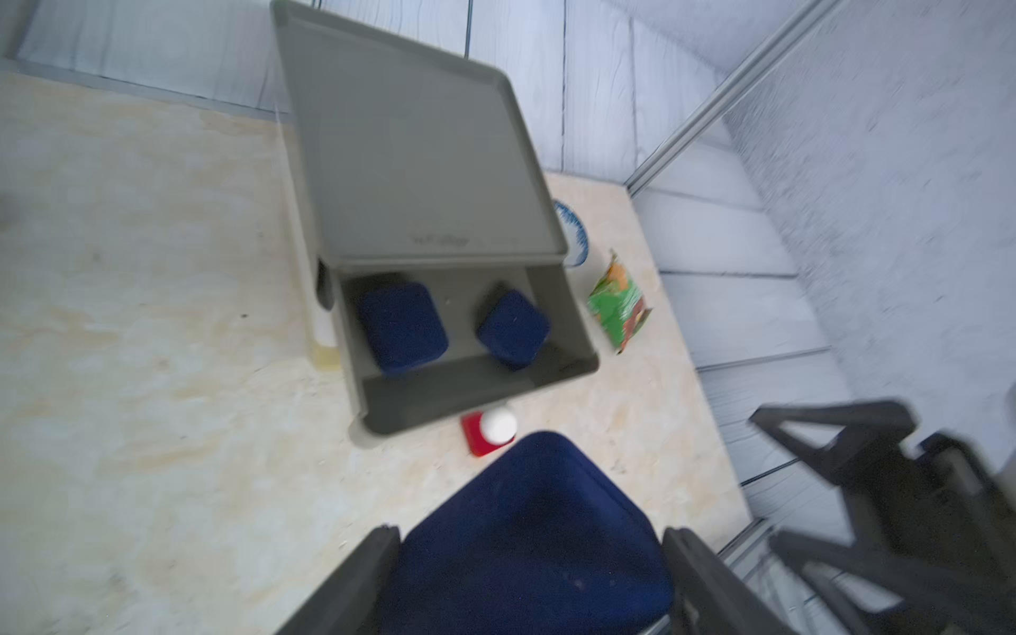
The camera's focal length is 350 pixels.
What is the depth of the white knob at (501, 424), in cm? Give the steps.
Physical size ≈ 2.9 cm
Endpoints: (481, 433), (516, 418)
Size in the image = √((516 - 481)² + (433 - 418)²) = 38 px
Depth = focal length · physical size / size in the image = 350 · 2.9 / 38 = 26.7 cm
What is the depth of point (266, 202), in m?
0.406
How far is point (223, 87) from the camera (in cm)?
41.0
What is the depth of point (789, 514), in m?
0.676
